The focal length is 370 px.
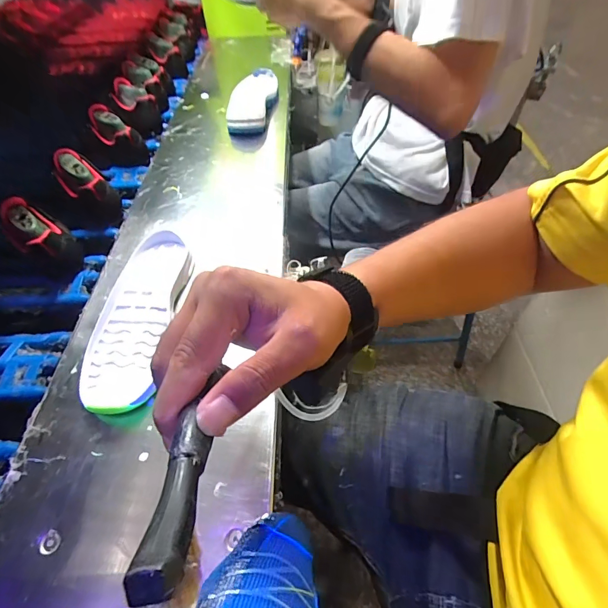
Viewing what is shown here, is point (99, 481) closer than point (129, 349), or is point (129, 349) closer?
point (99, 481)

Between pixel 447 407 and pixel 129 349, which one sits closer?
pixel 129 349

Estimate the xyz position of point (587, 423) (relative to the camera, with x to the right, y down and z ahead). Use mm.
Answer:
(196, 83, 257)

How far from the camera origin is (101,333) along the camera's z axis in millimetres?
413

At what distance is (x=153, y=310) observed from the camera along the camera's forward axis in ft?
1.411

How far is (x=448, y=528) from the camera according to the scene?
344 mm

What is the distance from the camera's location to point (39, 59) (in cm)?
103.6

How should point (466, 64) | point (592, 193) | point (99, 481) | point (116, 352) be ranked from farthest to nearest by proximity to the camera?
point (466, 64)
point (116, 352)
point (99, 481)
point (592, 193)

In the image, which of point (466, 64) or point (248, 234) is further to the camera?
point (248, 234)

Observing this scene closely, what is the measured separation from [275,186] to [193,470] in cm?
67.3

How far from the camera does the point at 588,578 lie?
21.8 centimetres

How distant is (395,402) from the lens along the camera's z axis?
478mm

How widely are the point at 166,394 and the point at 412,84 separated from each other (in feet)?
1.543

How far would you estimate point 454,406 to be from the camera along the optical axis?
459mm

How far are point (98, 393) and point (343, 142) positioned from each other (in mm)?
766

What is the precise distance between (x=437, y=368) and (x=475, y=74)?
0.860 metres

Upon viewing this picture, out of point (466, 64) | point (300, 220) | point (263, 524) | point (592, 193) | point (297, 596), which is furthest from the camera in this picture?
point (300, 220)

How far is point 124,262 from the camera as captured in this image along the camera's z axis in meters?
0.499

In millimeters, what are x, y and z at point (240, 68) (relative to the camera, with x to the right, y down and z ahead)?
(-175, -655, 1033)

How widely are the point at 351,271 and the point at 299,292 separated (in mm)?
59

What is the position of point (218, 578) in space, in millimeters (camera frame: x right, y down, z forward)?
(-36, 116, 157)

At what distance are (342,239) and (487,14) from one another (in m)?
0.433

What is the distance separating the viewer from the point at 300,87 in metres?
0.961
